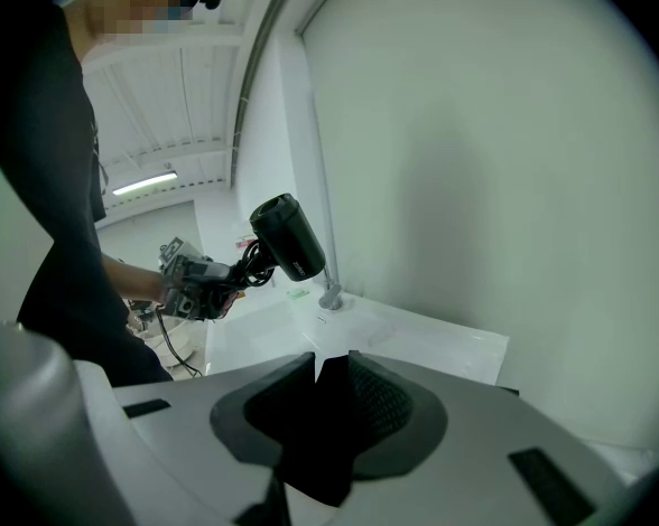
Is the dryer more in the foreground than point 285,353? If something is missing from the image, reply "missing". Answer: Yes.
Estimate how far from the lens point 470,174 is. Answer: It's about 0.313 meters away.
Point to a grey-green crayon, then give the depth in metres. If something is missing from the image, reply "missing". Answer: missing
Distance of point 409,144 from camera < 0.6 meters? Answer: Yes.
